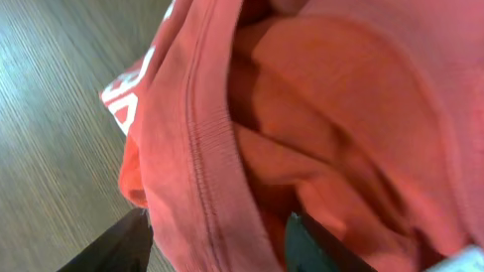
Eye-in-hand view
Prompt: displacement to the white care label located at 467,271, fingertip origin, gripper axes
(A) left by 9.6 cm, up by 3.6 cm and forward by 1.4 cm
(B) left by 9.6 cm, down by 3.6 cm and forward by 1.4 cm
(C) right by 9.6 cm, up by 3.6 cm and forward by 1.4 cm
(D) right by 9.6 cm, down by 3.6 cm and forward by 1.4 cm
Response: D

